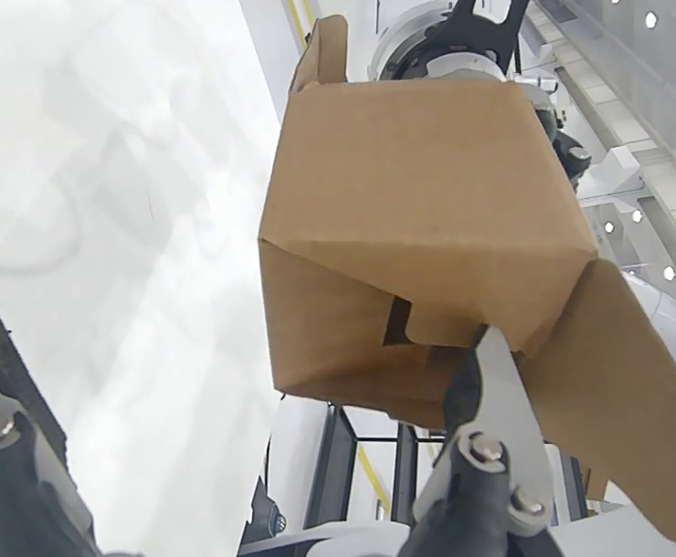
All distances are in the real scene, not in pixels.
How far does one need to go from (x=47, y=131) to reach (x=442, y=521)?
0.949 ft

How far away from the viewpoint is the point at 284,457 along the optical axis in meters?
1.80

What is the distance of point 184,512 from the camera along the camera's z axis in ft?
1.07

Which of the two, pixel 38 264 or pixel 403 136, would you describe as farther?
pixel 38 264

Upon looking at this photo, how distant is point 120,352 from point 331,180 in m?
0.23

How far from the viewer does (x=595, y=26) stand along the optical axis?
6236 millimetres

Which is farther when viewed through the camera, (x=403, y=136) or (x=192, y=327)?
(x=192, y=327)

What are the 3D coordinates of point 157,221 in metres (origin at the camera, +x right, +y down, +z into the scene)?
(-0.145, -0.047, 0.340)

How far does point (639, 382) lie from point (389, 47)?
230 millimetres

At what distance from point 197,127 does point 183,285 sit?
161mm

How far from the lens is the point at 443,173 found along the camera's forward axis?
0.13 metres

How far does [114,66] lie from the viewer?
1.017 ft

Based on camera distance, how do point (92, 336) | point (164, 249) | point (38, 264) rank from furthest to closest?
point (164, 249) > point (92, 336) > point (38, 264)

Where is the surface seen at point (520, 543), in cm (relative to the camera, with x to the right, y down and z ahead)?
(3.3, 4.8, 8.2)

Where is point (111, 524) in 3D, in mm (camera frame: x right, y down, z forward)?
(-144, 160, 251)

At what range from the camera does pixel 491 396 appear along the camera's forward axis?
0.343 feet

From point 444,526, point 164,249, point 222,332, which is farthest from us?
point 222,332

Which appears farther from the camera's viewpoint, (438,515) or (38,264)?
(38,264)

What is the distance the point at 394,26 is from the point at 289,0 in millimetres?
2857

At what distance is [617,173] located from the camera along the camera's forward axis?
5.53 m

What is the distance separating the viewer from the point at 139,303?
30.6 cm

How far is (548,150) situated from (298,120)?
0.240 feet

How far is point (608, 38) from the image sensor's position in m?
6.10
